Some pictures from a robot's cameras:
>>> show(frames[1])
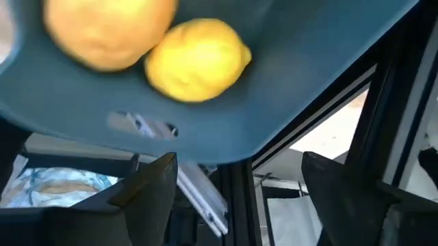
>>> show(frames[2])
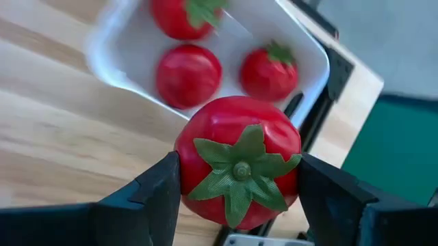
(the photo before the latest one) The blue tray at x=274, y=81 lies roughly 6.4 centimetres from the fingertips.
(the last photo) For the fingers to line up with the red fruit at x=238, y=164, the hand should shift 0.4 centimetres left.
